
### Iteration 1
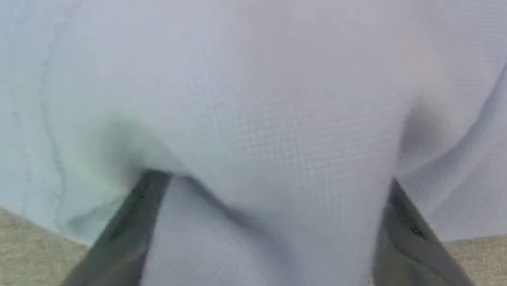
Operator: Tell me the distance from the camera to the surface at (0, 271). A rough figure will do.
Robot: 140mm

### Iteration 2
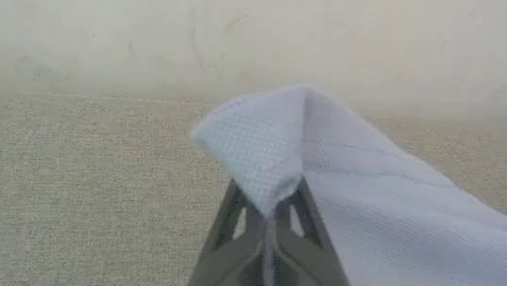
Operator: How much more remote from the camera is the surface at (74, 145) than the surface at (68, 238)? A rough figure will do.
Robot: 48mm
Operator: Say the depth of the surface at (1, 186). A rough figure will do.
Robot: 291mm

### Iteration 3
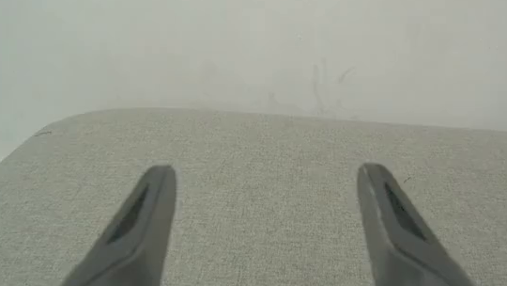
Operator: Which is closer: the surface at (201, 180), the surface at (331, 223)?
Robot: the surface at (331, 223)
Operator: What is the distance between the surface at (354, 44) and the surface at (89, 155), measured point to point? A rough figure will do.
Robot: 351mm
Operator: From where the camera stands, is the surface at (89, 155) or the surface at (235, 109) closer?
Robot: the surface at (89, 155)
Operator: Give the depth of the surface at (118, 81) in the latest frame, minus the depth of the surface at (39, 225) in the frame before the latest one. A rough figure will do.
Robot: 393mm

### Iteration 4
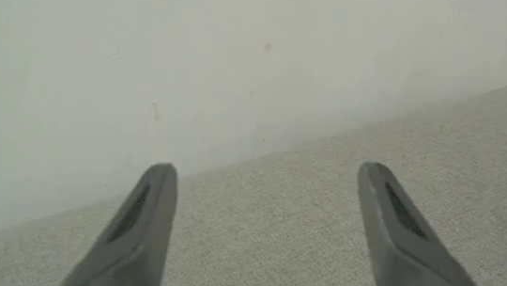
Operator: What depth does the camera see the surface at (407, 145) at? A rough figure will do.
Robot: 355mm
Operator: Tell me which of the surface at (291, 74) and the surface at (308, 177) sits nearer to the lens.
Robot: the surface at (308, 177)
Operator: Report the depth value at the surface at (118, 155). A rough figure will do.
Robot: 475mm
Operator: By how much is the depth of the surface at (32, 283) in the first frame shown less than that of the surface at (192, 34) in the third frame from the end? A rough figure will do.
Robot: 320mm
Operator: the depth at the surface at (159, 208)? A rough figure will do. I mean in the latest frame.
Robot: 86mm
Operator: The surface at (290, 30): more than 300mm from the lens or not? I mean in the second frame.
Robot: yes
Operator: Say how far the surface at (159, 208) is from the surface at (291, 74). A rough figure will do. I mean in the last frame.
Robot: 454mm
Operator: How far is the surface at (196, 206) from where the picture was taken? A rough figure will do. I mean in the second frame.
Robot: 302mm
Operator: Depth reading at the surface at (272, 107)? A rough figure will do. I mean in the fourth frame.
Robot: 538mm
